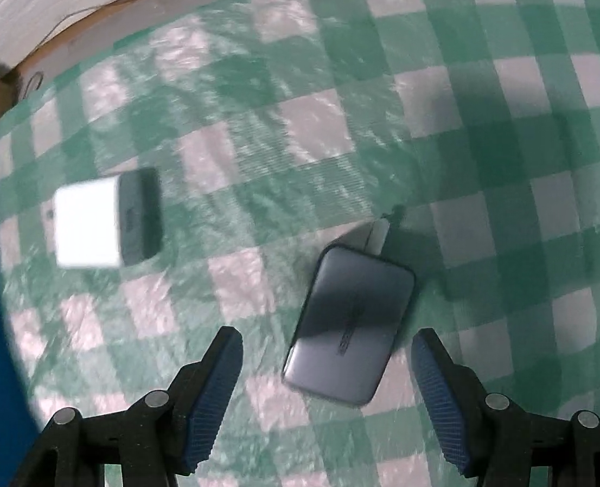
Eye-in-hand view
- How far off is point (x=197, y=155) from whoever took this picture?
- around 17cm
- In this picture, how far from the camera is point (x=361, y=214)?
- around 16cm
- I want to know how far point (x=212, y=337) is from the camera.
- around 18cm
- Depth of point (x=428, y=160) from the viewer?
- around 15cm
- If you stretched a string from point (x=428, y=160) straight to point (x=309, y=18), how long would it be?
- around 10cm
